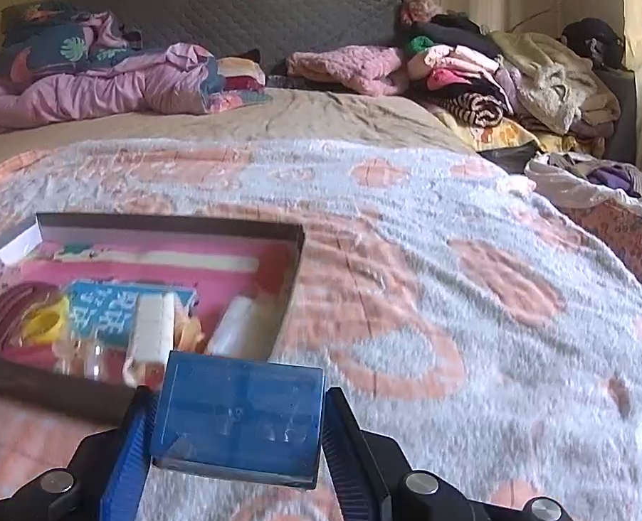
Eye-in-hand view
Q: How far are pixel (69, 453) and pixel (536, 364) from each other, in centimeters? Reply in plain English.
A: The Euclidean distance from pixel (69, 453) to pixel (536, 364) measures 32.0 centimeters.
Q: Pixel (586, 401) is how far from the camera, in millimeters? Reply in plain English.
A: From where the picture was taken, pixel (586, 401) is about 261 millimeters away.
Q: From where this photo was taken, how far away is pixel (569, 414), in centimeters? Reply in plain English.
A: Pixel (569, 414) lies at roughly 24.9 centimeters from the camera.
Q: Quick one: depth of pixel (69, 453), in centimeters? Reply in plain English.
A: Along the camera's viewing axis, pixel (69, 453) is 19.7 centimeters out.
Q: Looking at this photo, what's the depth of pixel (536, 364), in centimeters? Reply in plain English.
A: Relative to the camera, pixel (536, 364) sits at a depth of 29.5 centimeters.
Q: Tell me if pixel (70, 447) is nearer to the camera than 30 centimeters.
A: yep
